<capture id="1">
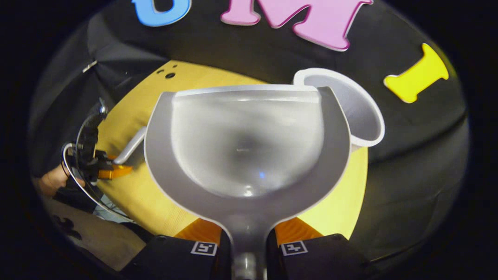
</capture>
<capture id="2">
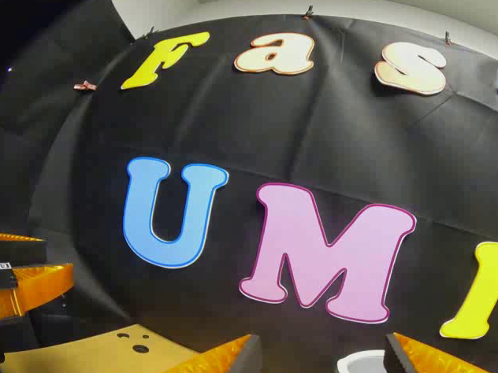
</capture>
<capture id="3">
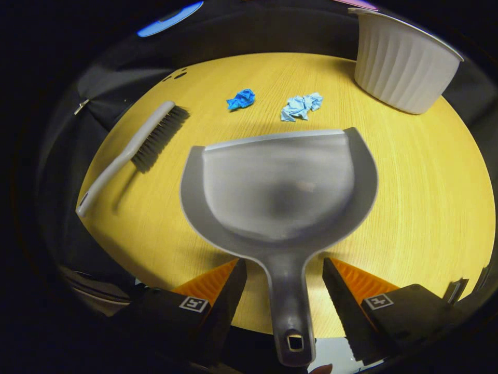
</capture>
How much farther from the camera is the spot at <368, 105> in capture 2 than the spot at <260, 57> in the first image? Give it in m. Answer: 0.119 metres.
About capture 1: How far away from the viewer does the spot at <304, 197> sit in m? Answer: 0.120 metres.
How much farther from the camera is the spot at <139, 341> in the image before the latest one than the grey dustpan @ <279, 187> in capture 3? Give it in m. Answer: 0.434 metres.
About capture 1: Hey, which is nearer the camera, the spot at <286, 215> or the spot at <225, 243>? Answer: The spot at <225, 243>.
